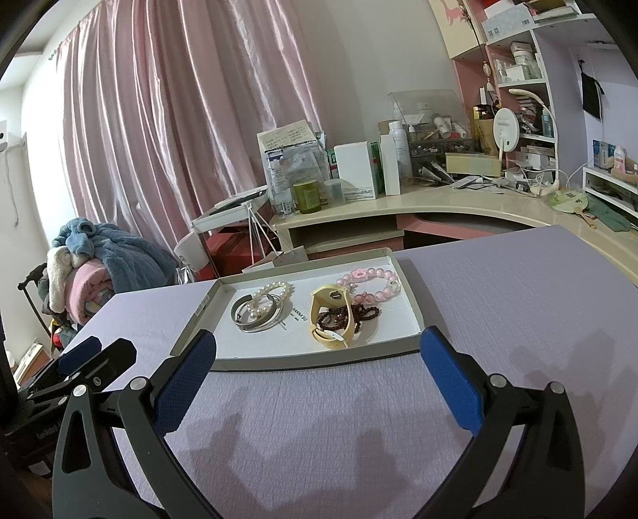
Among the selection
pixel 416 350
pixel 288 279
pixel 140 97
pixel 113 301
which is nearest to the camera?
pixel 416 350

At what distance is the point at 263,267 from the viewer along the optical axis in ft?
2.255

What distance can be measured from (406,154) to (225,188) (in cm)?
80.3

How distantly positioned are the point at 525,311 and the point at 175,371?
330 millimetres

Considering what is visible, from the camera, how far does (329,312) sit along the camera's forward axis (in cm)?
29.9

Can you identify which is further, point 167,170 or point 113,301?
point 167,170

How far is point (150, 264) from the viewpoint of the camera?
1.009 meters

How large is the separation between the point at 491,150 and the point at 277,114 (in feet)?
3.021

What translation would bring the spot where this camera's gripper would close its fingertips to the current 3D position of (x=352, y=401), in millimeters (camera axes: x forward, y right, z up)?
(64, 29, -91)

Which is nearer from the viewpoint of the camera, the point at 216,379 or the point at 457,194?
the point at 216,379

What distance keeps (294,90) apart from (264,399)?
3.568 feet

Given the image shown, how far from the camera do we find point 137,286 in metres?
0.876

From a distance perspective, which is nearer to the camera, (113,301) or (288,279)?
(288,279)

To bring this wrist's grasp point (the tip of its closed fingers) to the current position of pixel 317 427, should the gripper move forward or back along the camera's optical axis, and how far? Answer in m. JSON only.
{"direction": "forward", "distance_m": 0.047}

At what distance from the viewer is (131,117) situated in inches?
32.05

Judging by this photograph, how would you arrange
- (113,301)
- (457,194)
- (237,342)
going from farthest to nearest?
1. (457,194)
2. (113,301)
3. (237,342)

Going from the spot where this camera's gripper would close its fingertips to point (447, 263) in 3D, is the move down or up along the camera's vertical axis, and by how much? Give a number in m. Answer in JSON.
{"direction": "up", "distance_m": 0.030}

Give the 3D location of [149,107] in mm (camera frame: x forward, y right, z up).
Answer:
(793, -805, 719)

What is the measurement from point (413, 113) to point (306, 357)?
1.057 meters

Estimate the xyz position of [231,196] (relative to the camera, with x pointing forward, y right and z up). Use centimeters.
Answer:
(102.2, -38.5, 28.0)

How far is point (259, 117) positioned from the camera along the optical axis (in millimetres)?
942

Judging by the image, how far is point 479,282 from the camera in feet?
0.933

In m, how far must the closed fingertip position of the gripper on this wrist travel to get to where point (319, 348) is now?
0.146

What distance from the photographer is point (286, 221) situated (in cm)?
73.0

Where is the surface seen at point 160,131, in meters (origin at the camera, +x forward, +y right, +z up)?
(0.829, -0.713, 0.576)

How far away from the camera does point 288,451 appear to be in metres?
0.158

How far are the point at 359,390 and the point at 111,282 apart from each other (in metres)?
1.093
